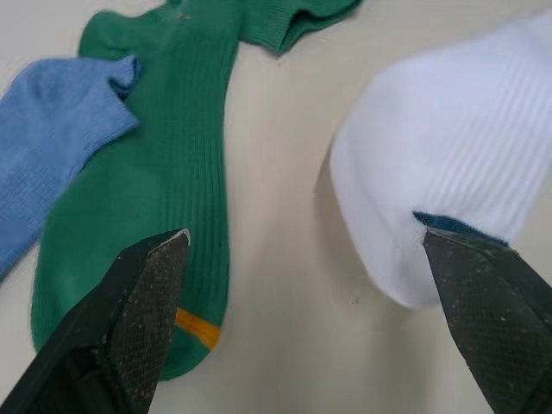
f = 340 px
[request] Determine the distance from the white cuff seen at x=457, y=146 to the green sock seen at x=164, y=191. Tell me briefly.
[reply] Around 0.121 meters, point to point.
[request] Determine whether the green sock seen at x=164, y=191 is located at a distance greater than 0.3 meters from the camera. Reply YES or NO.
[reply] NO
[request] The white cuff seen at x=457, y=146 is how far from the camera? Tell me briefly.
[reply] Maybe 0.132 meters.
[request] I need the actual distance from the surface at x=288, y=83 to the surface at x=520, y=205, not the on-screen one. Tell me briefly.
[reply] approx 0.116 meters
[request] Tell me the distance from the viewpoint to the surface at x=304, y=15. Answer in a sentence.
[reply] It's 0.186 meters away.
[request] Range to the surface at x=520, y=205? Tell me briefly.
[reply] Looks like 0.124 meters.
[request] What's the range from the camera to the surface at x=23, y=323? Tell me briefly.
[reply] Looks like 0.136 meters.
